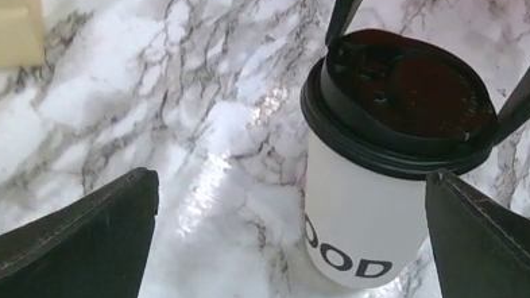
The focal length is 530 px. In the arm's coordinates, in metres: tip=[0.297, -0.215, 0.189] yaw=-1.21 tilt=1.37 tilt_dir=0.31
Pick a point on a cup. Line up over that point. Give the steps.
Cup: pixel (370, 217)
Spot straight below the gripper: (228, 288)
Error right in the image ≈ 0.054 m
Error up in the image ≈ 0.017 m
Image right, in the arm's axes = (cos(yaw), sin(yaw)) = (cos(-1.21), sin(-1.21)) = (0.353, -0.936)
Image up, in the arm's axes = (-sin(yaw), cos(yaw)) = (0.936, 0.353)
Move = error right * image right + error up * image up = 0.054 * (0.353, -0.936) + 0.017 * (0.936, 0.353) = (0.035, -0.045) m
New position = tip + move = (0.297, -0.215) + (0.035, -0.045) = (0.332, -0.260) m
Length of the move = sqrt(0.035^2 + (-0.045)^2) = 0.057 m
Already lined up (within 0.02 m)? 0.057 >= 0.02, so no
